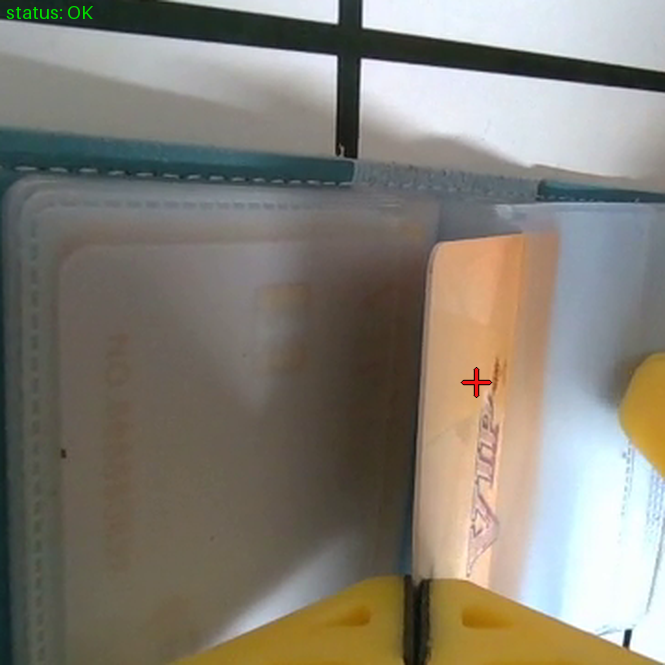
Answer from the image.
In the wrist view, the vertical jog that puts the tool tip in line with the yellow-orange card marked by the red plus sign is 0.9 inches up.
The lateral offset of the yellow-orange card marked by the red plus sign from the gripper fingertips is 0.3 inches to the right.
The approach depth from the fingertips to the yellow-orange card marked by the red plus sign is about 0.9 inches.
